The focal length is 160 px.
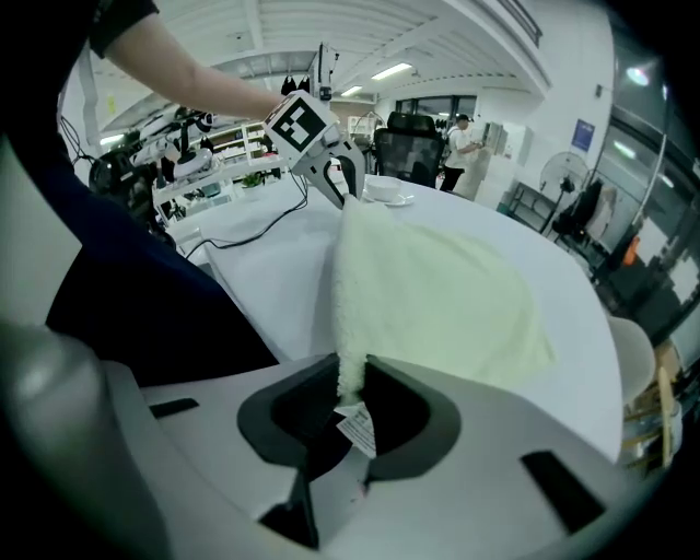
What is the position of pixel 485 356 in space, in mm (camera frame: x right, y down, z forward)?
(132, 79, 128)

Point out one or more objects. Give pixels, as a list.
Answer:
- white label [358, 428]

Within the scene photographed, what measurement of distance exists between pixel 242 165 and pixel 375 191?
136.8 cm

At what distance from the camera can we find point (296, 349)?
15.9cm

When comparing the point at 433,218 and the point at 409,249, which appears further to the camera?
the point at 433,218

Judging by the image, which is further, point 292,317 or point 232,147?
point 232,147

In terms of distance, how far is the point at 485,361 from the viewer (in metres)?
0.13

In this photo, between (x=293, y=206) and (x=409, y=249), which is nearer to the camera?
(x=409, y=249)

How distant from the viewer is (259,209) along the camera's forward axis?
402mm

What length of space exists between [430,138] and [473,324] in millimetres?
1341

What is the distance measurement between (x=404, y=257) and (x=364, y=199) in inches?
11.56

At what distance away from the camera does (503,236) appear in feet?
1.06

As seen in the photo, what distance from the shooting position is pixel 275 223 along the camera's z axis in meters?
0.34

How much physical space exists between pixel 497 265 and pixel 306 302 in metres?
0.32

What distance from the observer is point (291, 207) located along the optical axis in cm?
40.1

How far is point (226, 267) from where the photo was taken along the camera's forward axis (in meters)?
0.24

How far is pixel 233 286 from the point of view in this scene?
217mm

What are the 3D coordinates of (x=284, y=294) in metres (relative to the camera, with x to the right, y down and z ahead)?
(-0.088, 0.023, 0.208)
